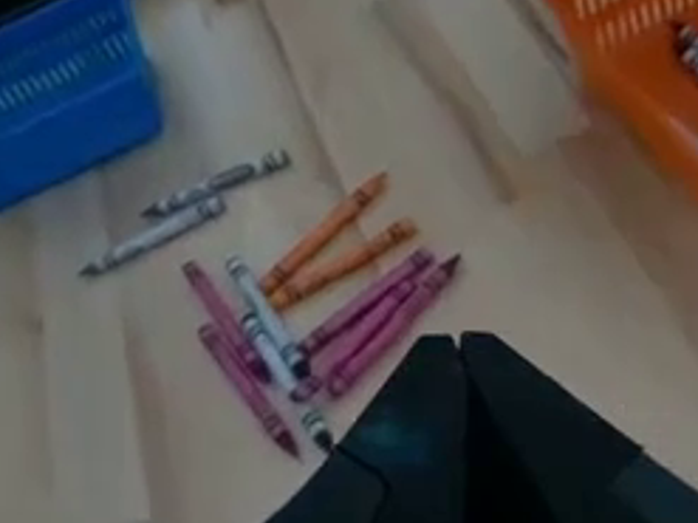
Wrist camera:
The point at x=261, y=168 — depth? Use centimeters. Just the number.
53.2
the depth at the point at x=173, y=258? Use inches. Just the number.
20.3
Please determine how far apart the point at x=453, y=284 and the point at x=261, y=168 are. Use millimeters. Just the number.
146
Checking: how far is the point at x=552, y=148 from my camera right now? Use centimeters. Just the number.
47.8
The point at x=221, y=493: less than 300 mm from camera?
no
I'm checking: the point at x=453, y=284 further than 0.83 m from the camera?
no
